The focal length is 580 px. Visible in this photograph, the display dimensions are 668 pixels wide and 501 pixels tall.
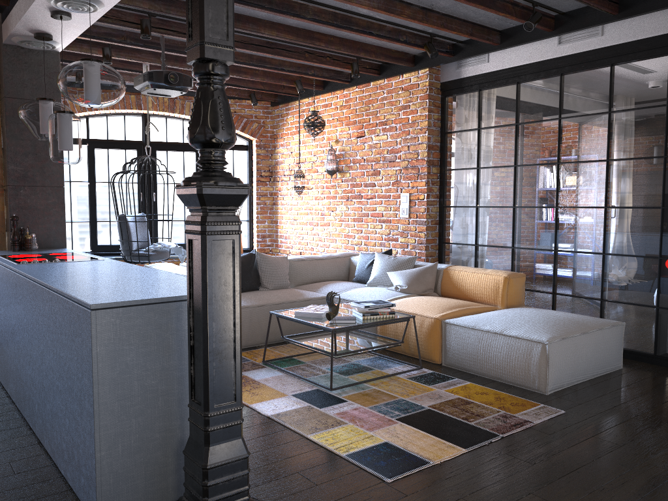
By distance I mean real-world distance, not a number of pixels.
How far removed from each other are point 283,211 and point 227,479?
613 centimetres

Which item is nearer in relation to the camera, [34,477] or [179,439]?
[179,439]

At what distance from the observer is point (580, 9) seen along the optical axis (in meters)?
4.48

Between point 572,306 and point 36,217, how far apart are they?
4.47 metres

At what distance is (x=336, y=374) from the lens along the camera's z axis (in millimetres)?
4073

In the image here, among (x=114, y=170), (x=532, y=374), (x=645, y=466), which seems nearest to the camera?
(x=645, y=466)

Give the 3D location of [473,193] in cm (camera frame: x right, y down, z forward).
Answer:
(137, -60, 567)

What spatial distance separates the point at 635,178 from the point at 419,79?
2372 mm

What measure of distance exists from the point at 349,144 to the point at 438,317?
3.09 meters

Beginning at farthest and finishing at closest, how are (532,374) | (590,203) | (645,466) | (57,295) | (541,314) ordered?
(590,203) → (541,314) → (532,374) → (645,466) → (57,295)

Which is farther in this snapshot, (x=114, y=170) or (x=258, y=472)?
(x=114, y=170)

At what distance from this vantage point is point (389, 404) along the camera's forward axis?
347cm

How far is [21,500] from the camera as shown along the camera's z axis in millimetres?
2349

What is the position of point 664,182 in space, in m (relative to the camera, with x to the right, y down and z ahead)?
(2.45, -0.53, 4.29)

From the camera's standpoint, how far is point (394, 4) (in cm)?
427

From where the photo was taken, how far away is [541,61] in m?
5.01

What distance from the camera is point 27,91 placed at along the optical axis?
451 centimetres

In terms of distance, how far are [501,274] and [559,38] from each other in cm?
204

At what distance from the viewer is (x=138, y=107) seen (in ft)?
24.5

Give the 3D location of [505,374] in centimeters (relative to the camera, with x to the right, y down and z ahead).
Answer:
(116, 81, 389)

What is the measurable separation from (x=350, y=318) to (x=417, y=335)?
2.53ft

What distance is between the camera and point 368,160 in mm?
6559

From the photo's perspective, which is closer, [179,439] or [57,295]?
[179,439]
